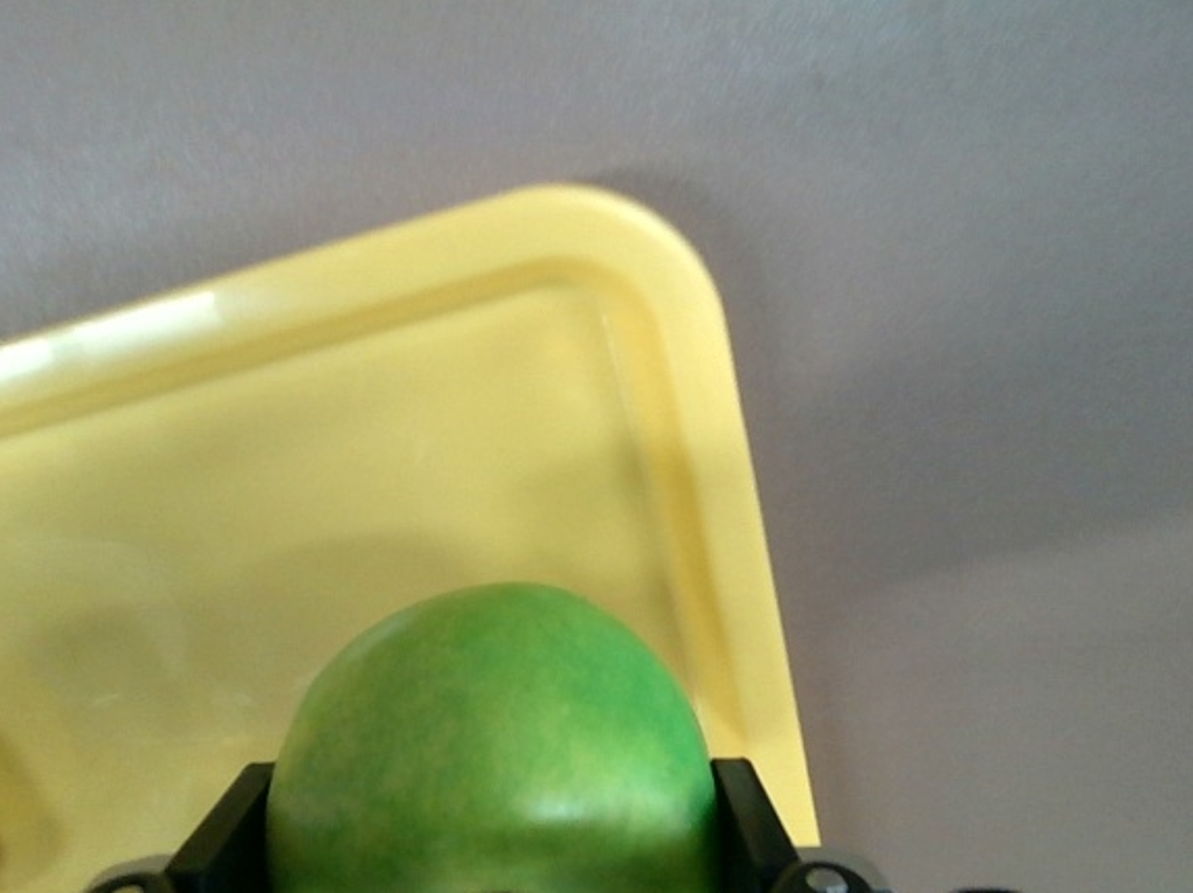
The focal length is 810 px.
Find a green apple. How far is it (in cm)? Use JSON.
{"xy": [490, 789], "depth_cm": 12.0}
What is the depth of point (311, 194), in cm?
19.1
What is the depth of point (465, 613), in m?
0.143
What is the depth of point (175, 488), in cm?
21.7
